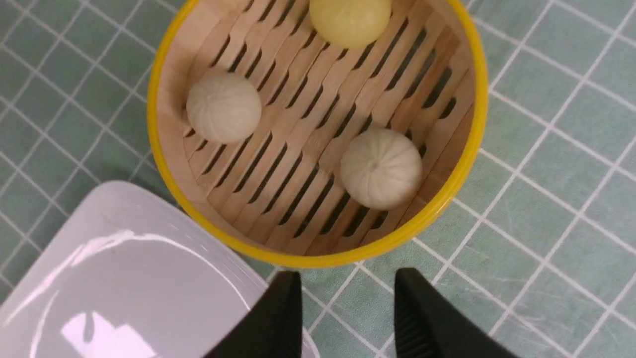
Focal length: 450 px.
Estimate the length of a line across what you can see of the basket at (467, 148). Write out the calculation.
Physical span ≈ 21.9 cm
Edges: (148, 134), (483, 134)
Apparent span = 483 - 148 = 335 px
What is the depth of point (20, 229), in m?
0.40
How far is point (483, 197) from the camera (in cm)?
32.0
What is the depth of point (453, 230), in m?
0.32
